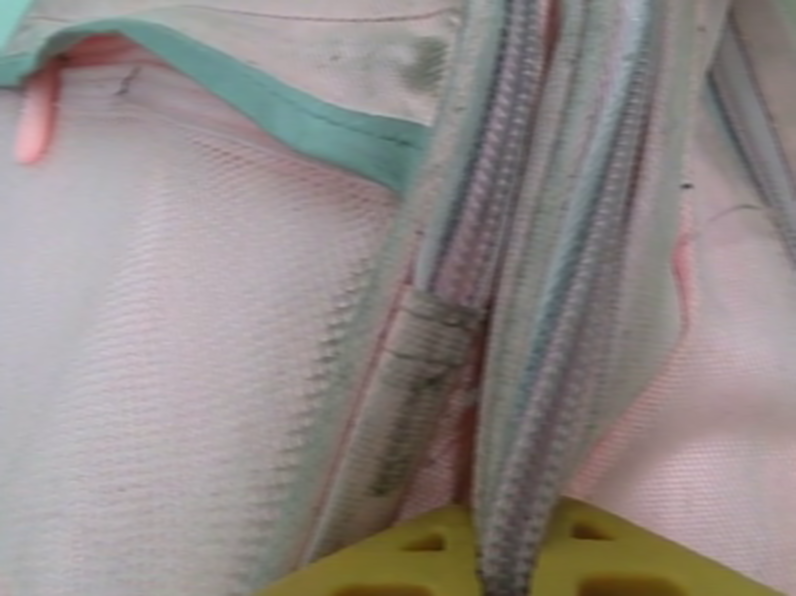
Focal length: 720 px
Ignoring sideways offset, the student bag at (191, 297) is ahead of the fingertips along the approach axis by 1.7 inches.
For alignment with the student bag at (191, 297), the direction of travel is left.
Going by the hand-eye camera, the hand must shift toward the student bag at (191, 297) up.
